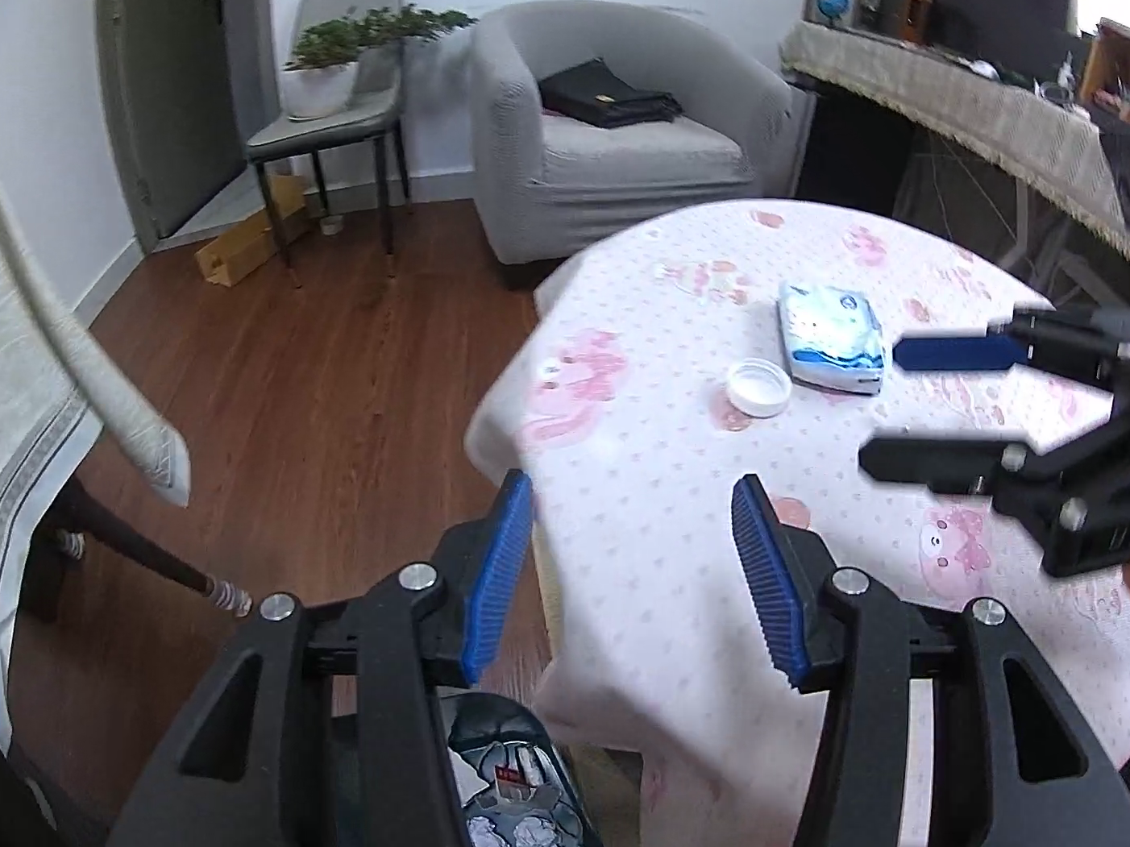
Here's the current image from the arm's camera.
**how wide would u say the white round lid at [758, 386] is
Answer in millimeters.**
Approximately 33 mm.

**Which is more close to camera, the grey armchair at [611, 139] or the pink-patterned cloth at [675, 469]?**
The pink-patterned cloth.

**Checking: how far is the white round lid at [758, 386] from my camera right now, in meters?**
Approximately 0.233 m.

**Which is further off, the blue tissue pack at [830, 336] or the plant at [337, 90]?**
The plant.

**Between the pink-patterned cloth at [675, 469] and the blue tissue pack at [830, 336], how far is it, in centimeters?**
Approximately 11.8 cm.

